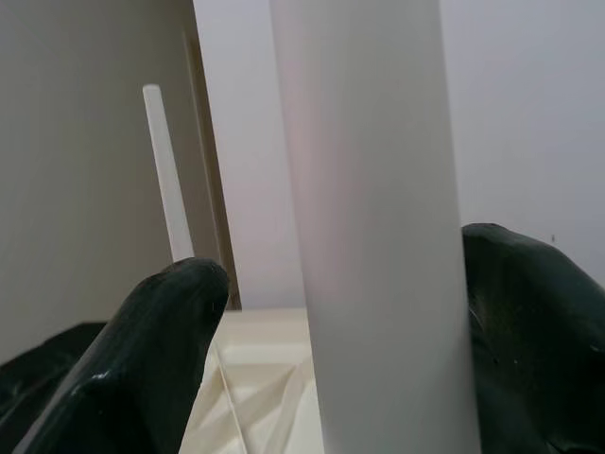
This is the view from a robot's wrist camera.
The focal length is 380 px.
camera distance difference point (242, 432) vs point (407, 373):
0.29 metres.
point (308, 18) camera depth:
0.07 metres.
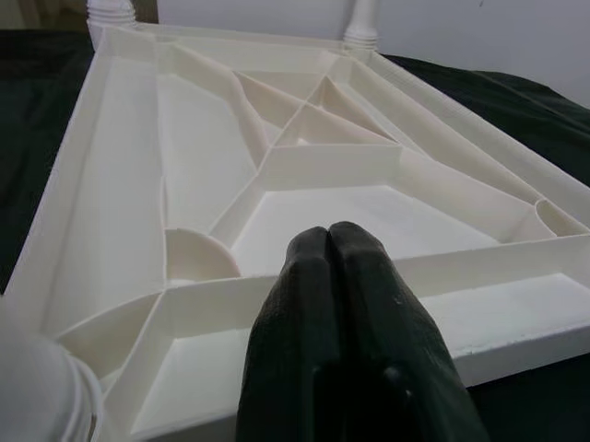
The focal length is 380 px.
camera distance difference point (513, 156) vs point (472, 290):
0.08 metres.
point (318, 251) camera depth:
0.08 metres.
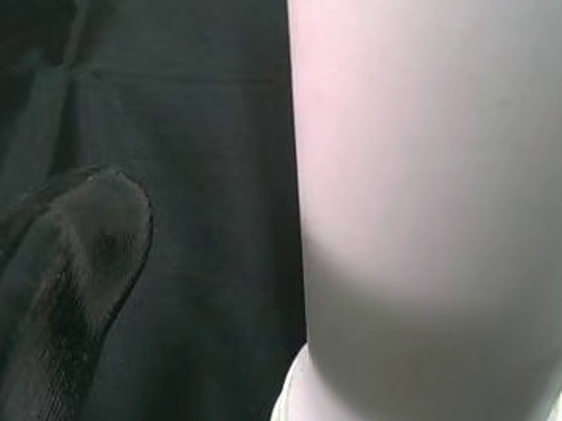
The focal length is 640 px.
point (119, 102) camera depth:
0.24 metres.
